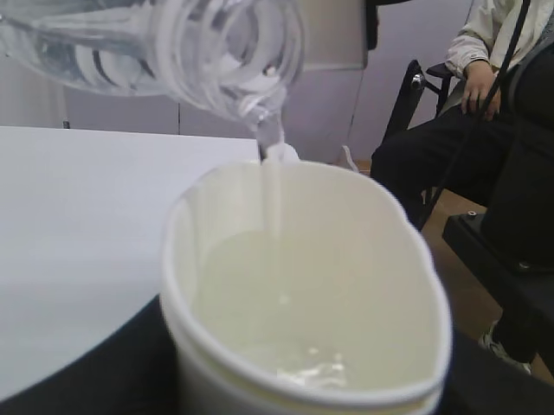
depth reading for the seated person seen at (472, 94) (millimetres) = 1166
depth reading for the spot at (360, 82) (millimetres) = 1755
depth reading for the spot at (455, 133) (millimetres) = 1044
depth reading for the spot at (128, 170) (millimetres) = 433
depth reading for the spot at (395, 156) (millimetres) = 1070
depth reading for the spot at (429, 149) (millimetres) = 1043
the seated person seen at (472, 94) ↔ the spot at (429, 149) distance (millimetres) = 256
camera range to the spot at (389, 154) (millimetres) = 1077
